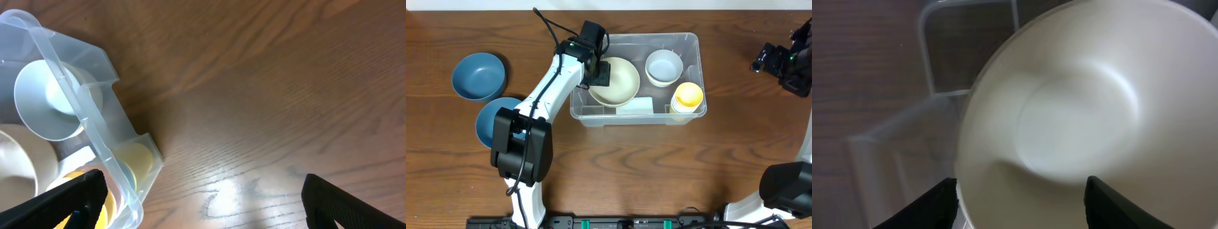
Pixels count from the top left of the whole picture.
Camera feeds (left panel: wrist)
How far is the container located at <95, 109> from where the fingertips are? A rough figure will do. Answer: 19 cm.
